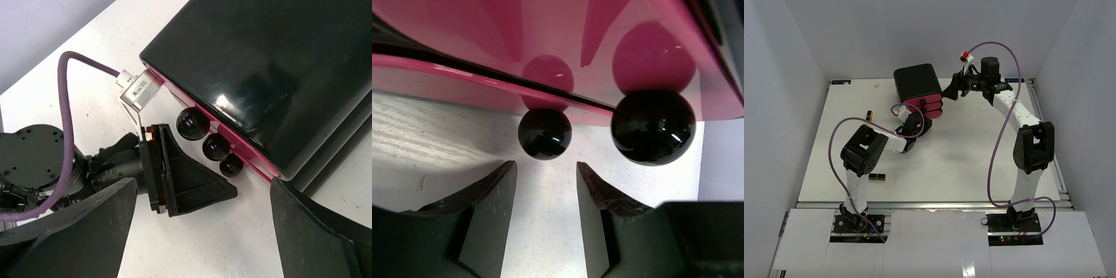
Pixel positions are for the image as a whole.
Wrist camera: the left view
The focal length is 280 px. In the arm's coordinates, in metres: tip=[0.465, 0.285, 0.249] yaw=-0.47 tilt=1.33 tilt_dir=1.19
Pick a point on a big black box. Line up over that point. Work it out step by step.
Big black box: at (308, 63)
Going straight down, the gripper lands at: (272, 239)
Error right in the picture: about 0.063 m
Error up in the picture: about 0.092 m
Picture right, in the arm's axes = (cos(yaw), sin(yaw)) = (cos(-0.47), sin(-0.47)) = (0.892, -0.453)
Picture up, in the arm's axes = (-sin(yaw), cos(yaw)) = (0.453, 0.892)
Move = error right * picture right + error up * picture up = 0.063 * (0.892, -0.453) + 0.092 * (0.453, 0.892) = (0.098, 0.054) m
Goal = tip + move = (0.465, 0.285) + (0.098, 0.054) = (0.563, 0.339) m
Length of the move = sqrt(0.098^2 + 0.054^2) = 0.112 m
Lined up before moving (within 0.02 m)? 0.112 >= 0.02, so no
